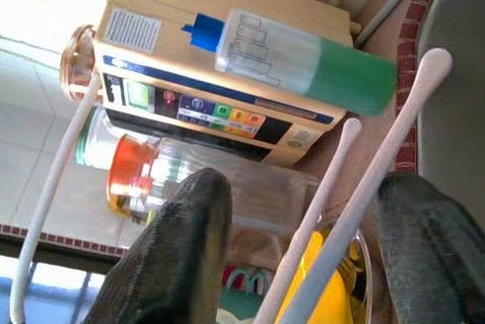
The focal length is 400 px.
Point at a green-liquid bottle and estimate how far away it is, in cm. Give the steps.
Pixel: (300, 55)
Edge pixels: (195, 29), (393, 92)
Span in the image = √((393 − 195)² + (92 − 29)²) = 208 px
Physical span ≈ 19.3 cm
Distance = focal length × physical span ÷ span in the image = 400 × 19.3 ÷ 208 = 37.1 cm
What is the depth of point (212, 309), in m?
0.072
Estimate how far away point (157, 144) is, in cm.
45.0
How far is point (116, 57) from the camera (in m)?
0.390
